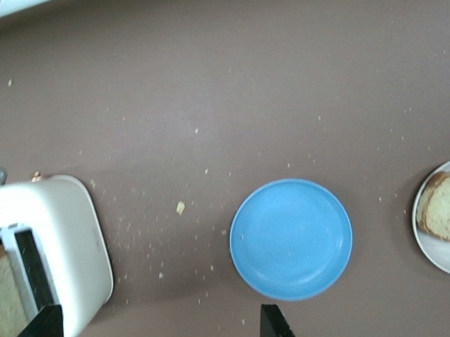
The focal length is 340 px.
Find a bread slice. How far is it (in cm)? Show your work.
Location: (437, 206)
Opposite edges: (437, 173), (437, 237)
Span in pixels = 237 − 173 = 64 px
True span ≈ 10.1 cm
Distance from the camera = focal length × true span / span in pixels = 340 × 10.1 / 64 = 53.7 cm
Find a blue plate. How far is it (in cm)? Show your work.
Location: (291, 229)
Opposite edges: (230, 239), (351, 239)
Span in pixels = 351 − 230 = 121 px
True span ≈ 19.9 cm
Distance from the camera = focal length × true span / span in pixels = 340 × 19.9 / 121 = 55.9 cm
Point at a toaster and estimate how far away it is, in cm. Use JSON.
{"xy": [41, 219], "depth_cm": 42.3}
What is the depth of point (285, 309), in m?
0.575
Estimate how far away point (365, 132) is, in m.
0.554
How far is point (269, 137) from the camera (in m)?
0.561
